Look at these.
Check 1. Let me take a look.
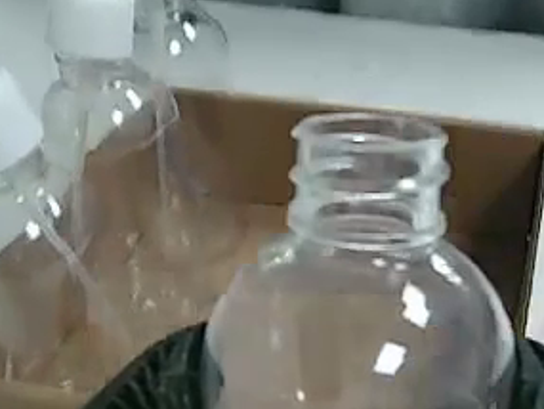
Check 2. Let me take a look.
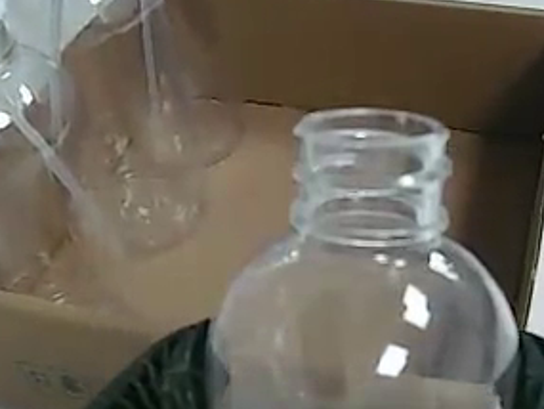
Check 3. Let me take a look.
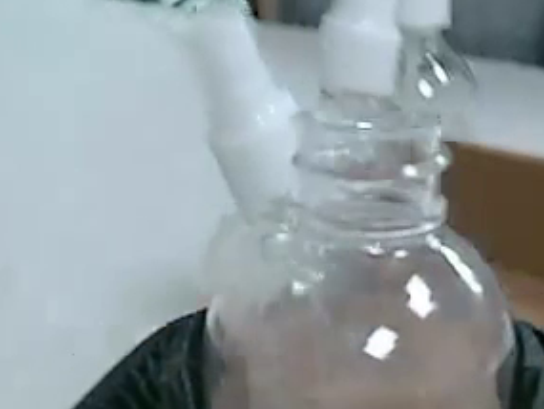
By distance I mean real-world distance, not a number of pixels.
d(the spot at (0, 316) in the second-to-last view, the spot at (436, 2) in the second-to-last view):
15.8 centimetres
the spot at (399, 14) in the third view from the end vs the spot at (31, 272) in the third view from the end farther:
the spot at (399, 14) in the third view from the end
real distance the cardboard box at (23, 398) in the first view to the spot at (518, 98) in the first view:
27.7 centimetres
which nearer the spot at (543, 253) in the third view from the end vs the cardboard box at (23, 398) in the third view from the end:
the cardboard box at (23, 398) in the third view from the end
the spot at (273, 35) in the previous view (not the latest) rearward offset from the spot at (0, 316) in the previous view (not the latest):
9.7 centimetres
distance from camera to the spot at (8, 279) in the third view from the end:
21.2 centimetres
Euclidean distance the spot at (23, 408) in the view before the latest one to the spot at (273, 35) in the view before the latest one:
14.6 centimetres
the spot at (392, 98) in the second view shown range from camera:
30.2 centimetres
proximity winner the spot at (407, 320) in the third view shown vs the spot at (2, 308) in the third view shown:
the spot at (407, 320) in the third view shown
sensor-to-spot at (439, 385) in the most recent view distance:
11.4 centimetres
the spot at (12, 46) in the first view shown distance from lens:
49.2 centimetres
